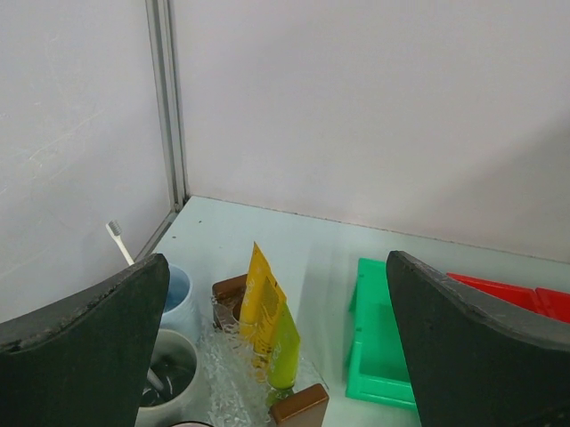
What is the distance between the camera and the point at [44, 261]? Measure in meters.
0.457 m

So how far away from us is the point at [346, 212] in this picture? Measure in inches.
29.1 in

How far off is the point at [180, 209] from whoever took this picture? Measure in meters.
0.788 m

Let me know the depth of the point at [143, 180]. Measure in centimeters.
65.7 cm

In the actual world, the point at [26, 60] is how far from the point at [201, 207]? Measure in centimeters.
40.1 cm

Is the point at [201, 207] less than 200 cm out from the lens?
Yes

